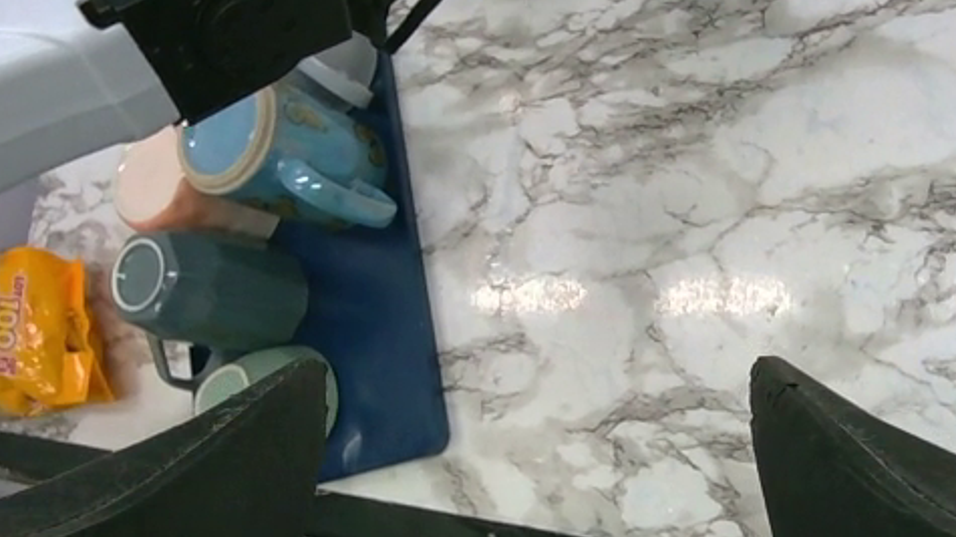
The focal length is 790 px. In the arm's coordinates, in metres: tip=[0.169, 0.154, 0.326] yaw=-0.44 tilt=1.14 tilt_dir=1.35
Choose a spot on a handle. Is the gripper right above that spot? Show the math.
Handle: pixel (355, 202)
Going straight down, the gripper lands at: (809, 426)
Offset right in the image ≈ -0.254 m
Offset up in the image ≈ 0.143 m
Image right, in the arm's axes = (cos(yaw), sin(yaw)) = (cos(-0.44), sin(-0.44)) = (0.905, -0.426)
Image up, in the arm's axes = (-sin(yaw), cos(yaw)) = (0.426, 0.905)
Move = offset right · image right + offset up · image up = -0.254 · (0.905, -0.426) + 0.143 · (0.426, 0.905) = (-0.169, 0.238) m
Goal = tip + move = (0.169, 0.154) + (-0.169, 0.238) = (0.000, 0.392) m
Distance to move = √((-0.169)² + 0.238²) = 0.292 m
Lined up (within 0.02 m)? 0.292 ≥ 0.02, so no
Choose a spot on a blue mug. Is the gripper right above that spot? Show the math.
Blue mug: pixel (278, 151)
Going straight down, the gripper lands at: (809, 426)
Offset right in the image ≈ -0.278 m
Offset up in the image ≈ 0.166 m
Image right, in the arm's axes = (cos(yaw), sin(yaw)) = (cos(-0.44), sin(-0.44)) = (0.905, -0.426)
Image up, in the arm's axes = (-sin(yaw), cos(yaw)) = (0.426, 0.905)
Move = offset right · image right + offset up · image up = -0.278 · (0.905, -0.426) + 0.166 · (0.426, 0.905) = (-0.181, 0.269) m
Goal = tip + move = (0.169, 0.154) + (-0.181, 0.269) = (-0.012, 0.423) m
Distance to move = √((-0.181)² + 0.269²) = 0.324 m
Lined up (within 0.02 m)? 0.324 ≥ 0.02, so no
